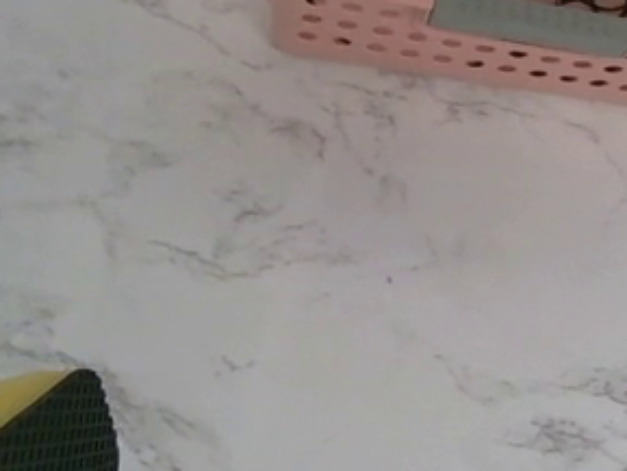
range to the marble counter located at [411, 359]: 0.348 m.
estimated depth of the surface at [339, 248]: 0.358 m.
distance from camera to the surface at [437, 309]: 0.355 m.
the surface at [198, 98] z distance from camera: 0.371 m.
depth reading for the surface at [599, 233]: 0.371 m.
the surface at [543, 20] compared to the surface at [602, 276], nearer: The surface at [543, 20].
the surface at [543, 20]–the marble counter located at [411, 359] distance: 0.145 m.
